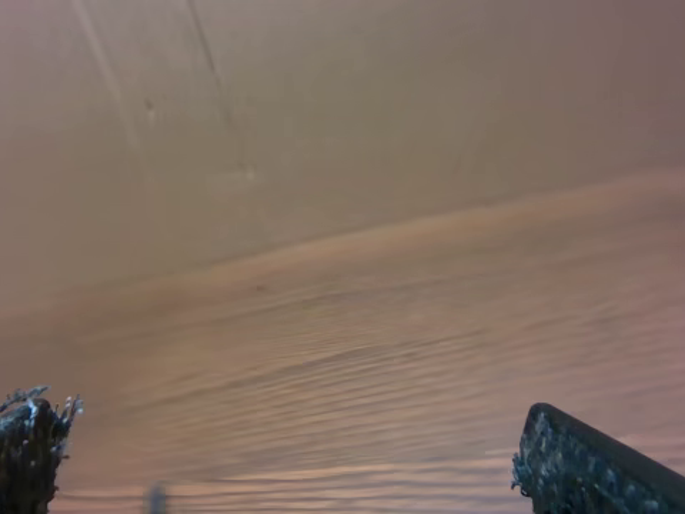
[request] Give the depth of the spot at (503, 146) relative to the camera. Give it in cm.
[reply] 57.4 centimeters
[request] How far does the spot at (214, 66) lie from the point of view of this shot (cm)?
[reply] 54.9 centimeters
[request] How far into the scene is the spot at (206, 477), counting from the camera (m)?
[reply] 0.320 meters
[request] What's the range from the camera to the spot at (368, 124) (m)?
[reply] 0.571 meters
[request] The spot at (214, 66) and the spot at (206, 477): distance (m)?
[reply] 0.454 meters
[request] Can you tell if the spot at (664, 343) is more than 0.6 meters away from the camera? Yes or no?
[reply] No
